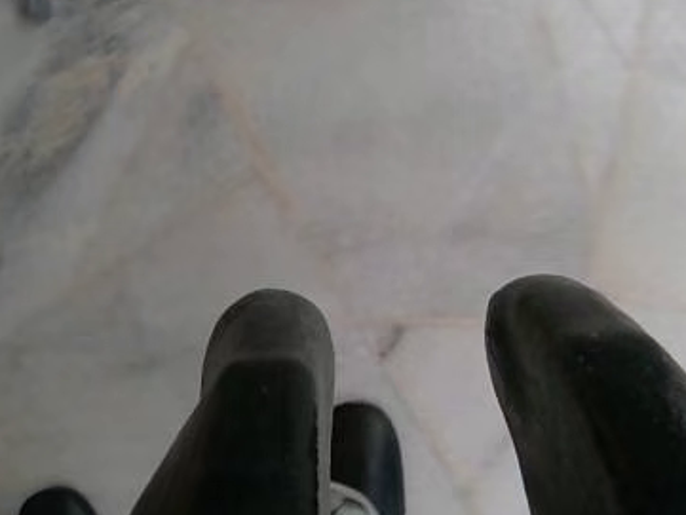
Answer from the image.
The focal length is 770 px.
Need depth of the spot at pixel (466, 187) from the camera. Around 63.9 cm.
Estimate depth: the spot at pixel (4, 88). Around 66.7 cm.
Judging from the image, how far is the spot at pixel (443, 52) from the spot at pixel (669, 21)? Around 18.9 cm.
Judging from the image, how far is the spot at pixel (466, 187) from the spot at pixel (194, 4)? Around 28.0 cm.
